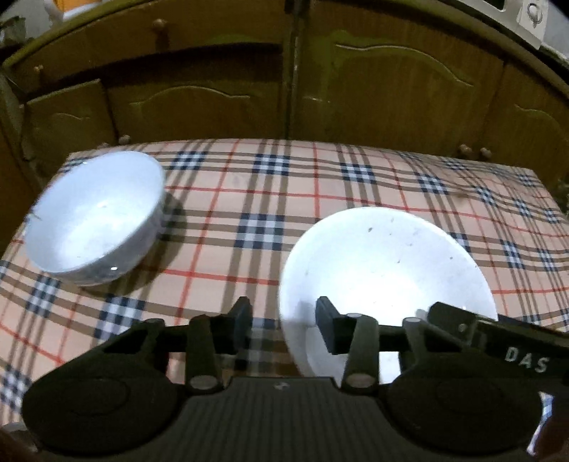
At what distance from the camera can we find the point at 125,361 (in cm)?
6.1

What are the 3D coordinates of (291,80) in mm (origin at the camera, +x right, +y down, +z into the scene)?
(14, -289, 411)

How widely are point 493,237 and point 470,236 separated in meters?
0.05

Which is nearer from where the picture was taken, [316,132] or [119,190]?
[119,190]

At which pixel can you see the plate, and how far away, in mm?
(384, 263), 208 mm

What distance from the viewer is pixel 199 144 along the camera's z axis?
34.3cm

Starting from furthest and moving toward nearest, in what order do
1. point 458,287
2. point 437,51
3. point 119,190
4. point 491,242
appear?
point 437,51 → point 491,242 → point 119,190 → point 458,287

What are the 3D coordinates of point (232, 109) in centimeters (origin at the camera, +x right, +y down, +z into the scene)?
(-9.9, -25.9, 46.3)

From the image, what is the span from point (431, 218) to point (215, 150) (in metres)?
0.29

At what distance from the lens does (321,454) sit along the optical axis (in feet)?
0.12

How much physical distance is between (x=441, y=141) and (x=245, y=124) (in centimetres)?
40.6

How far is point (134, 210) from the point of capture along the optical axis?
8.76 inches

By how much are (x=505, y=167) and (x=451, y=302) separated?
1.605 feet

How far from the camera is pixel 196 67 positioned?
0.39 meters

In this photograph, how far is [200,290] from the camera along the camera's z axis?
0.21 m

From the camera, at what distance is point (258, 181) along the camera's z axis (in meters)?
0.30

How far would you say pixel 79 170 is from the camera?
0.659ft
